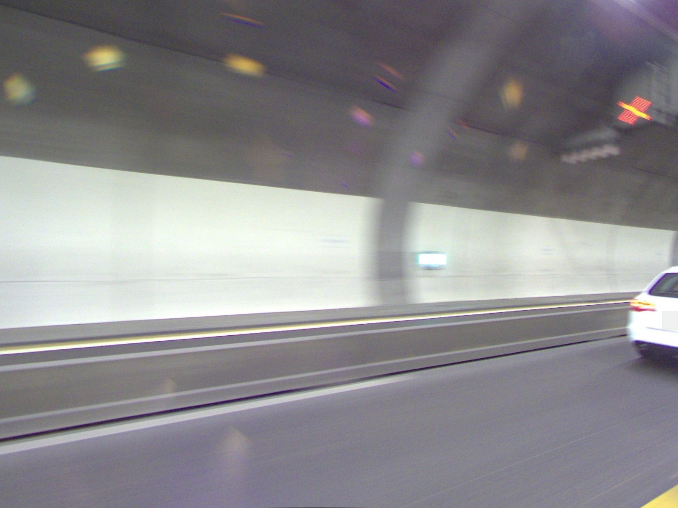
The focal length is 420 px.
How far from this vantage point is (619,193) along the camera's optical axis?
1821 cm

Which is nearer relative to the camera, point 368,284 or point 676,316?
point 676,316

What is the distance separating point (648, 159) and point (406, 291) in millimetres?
12339

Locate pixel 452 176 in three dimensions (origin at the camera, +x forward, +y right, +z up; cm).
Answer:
(1291, 344, 227)

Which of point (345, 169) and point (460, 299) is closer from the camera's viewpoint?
point (345, 169)

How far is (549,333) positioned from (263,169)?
6.71m

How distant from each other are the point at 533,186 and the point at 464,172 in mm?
3639

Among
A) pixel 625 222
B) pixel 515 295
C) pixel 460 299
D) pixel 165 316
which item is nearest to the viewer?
pixel 165 316

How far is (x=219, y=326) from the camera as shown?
25.8 ft

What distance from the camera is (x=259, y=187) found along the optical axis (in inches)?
388

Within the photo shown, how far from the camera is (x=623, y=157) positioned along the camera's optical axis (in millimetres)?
16465

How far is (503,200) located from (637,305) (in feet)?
33.5

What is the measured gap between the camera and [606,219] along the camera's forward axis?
19.0 meters

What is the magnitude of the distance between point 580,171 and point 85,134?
16.1m

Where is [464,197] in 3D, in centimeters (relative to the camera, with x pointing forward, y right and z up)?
(1361, 399, 175)

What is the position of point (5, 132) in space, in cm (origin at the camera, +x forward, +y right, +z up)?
(700, -582, 204)

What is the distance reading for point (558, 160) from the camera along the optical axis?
1478cm

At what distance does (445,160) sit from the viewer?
1245 cm

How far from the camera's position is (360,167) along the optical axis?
11.0 metres

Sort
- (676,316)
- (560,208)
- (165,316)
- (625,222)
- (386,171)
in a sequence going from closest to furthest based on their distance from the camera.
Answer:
1. (676,316)
2. (165,316)
3. (386,171)
4. (560,208)
5. (625,222)

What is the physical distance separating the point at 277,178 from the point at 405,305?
4.96 metres

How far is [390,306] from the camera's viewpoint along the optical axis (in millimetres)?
11547

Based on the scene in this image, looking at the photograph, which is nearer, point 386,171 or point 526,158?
point 386,171
